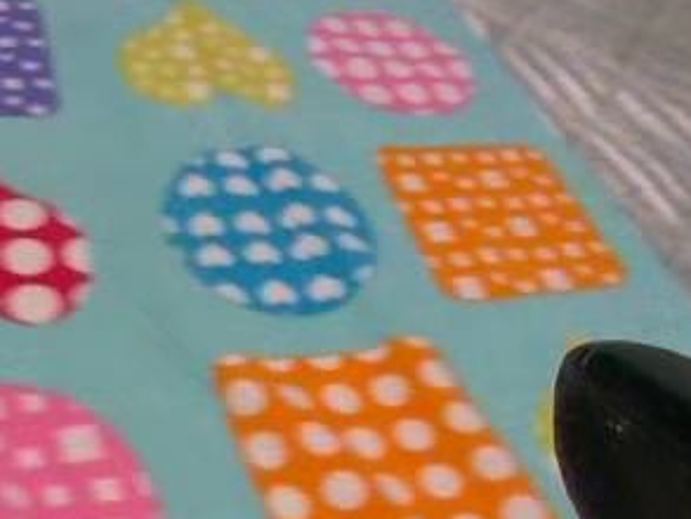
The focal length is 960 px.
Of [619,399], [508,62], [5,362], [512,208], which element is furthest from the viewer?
[508,62]

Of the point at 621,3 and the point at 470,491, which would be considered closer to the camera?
the point at 470,491

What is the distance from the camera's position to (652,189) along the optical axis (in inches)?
28.34

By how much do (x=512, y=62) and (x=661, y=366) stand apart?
2.418 feet

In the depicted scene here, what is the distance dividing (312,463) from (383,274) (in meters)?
0.15

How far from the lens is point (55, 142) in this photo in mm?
566

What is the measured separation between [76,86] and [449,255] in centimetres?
26.2

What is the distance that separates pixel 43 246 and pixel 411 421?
215mm

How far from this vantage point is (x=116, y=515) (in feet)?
1.31

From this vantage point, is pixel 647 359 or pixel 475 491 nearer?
pixel 647 359

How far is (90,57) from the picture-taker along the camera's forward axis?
63.8cm

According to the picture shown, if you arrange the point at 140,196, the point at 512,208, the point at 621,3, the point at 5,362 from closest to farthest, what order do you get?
the point at 5,362
the point at 140,196
the point at 512,208
the point at 621,3

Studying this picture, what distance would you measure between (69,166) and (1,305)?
0.399 ft

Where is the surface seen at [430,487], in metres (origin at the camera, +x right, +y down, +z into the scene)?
(0.040, 0.110, 0.465)

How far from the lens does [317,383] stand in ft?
1.61

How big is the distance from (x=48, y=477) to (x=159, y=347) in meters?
0.10

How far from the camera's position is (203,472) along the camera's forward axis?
0.43 m

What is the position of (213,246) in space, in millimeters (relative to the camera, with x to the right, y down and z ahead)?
(-76, -7, 541)

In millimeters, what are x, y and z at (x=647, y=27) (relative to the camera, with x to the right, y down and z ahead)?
(267, -208, 922)

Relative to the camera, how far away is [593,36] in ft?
2.88

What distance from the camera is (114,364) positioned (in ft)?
1.51

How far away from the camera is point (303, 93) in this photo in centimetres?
68.1

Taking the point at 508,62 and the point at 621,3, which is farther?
the point at 621,3
